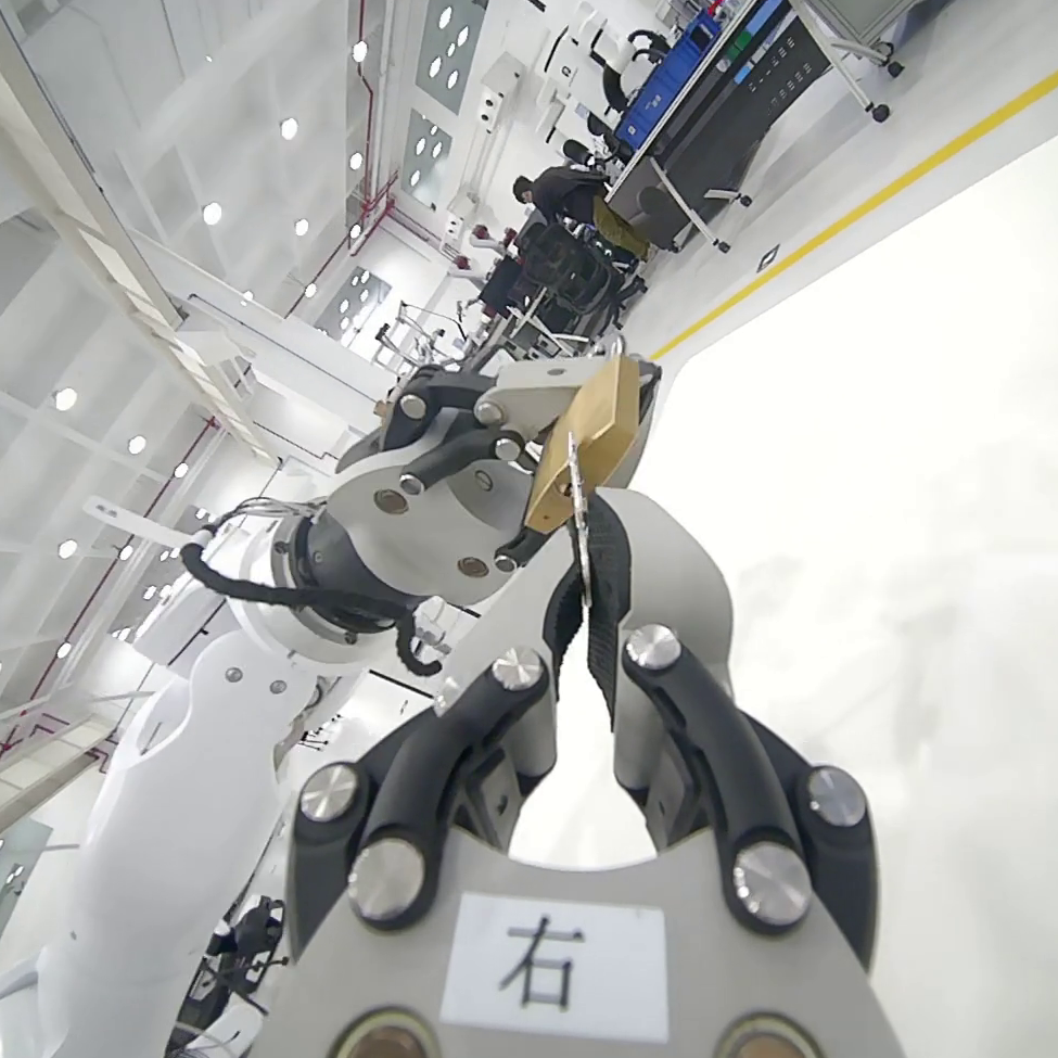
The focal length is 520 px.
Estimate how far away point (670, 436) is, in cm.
55.7
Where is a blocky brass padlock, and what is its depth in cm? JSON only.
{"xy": [596, 430], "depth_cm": 12.9}
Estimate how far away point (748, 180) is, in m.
3.10
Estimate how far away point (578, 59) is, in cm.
323.6
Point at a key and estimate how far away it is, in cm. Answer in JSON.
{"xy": [577, 499], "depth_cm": 11.7}
